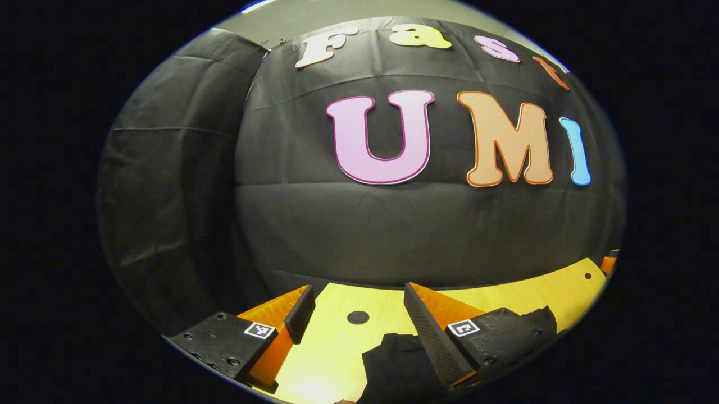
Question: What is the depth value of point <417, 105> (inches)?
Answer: I'd say 15.8 inches.

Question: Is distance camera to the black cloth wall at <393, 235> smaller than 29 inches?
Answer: yep

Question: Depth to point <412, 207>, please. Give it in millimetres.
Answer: Maybe 437 millimetres.

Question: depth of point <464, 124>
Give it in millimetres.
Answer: Roughly 369 millimetres.

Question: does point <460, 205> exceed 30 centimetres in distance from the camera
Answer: yep

